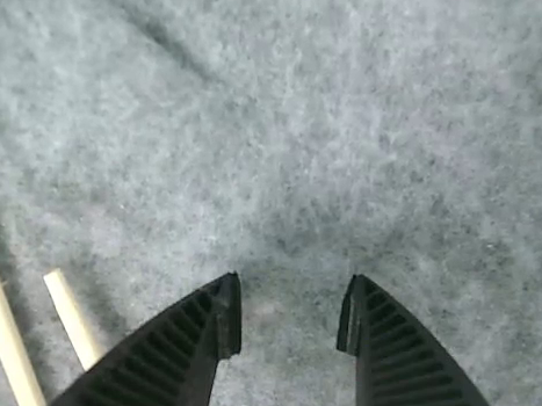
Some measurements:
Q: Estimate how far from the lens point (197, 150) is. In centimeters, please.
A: 12.2 cm
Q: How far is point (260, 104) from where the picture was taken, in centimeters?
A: 12.0 cm
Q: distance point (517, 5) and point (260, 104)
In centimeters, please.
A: 6.1 cm
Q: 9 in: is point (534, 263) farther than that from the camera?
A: no
